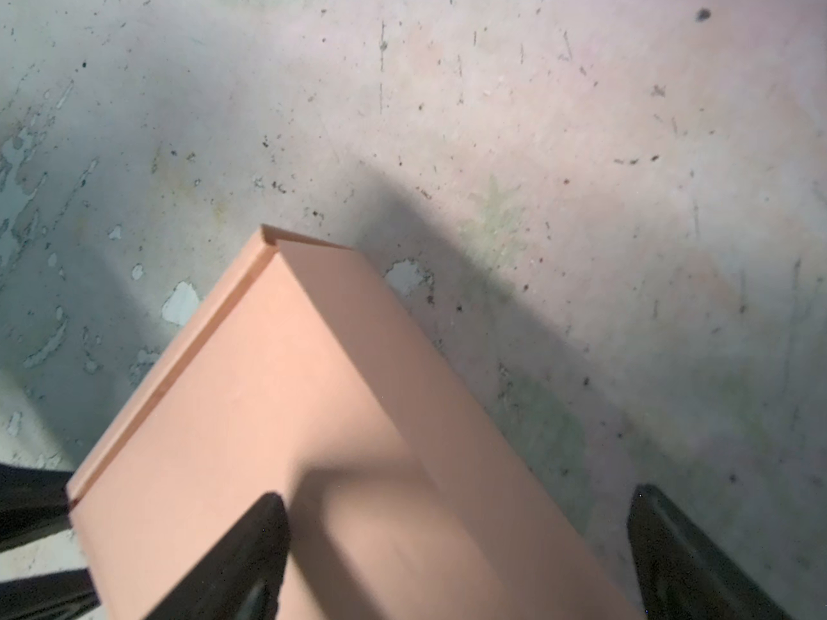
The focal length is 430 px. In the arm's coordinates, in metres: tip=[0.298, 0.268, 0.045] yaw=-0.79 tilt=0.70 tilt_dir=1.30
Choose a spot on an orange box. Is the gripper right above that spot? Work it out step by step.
Orange box: pixel (298, 395)
Going straight down, the gripper lands at: (447, 513)
Offset right in the picture ≈ -0.033 m
Offset up in the picture ≈ 0.024 m
Picture right, in the arm's axes = (cos(yaw), sin(yaw)) = (cos(-0.79), sin(-0.79)) = (0.704, -0.710)
Picture up, in the arm's axes = (-sin(yaw), cos(yaw)) = (0.710, 0.704)
Move = offset right × picture right + offset up × picture up = -0.033 × (0.704, -0.710) + 0.024 × (0.710, 0.704) = (-0.006, 0.040) m
Target = tip + move = (0.298, 0.268) + (-0.006, 0.040) = (0.292, 0.308) m
Length of the move = √((-0.006)² + 0.040²) = 0.040 m
Lined up (within 0.02 m)? 0.040 ≥ 0.02, so no
